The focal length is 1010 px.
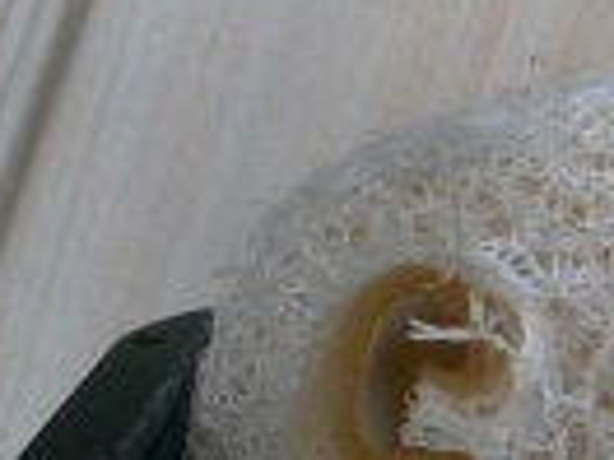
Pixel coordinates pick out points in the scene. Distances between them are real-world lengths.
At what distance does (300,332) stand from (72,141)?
122 millimetres

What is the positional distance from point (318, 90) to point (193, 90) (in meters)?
0.022

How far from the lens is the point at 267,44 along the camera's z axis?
0.179m

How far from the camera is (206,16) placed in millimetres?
182

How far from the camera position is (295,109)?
0.579ft

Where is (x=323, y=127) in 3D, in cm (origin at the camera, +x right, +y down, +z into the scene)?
(0.3, -1.7, 17.5)

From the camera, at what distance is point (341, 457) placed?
0.069m

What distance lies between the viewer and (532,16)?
0.563ft

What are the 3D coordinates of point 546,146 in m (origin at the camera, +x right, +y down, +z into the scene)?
(0.016, -0.005, 0.064)

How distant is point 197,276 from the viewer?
17.6 centimetres

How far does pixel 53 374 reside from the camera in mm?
177

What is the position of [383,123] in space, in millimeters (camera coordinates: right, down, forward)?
(14, -18, 173)

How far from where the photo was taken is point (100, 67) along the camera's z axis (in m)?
0.184

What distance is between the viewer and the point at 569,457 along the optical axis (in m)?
0.062
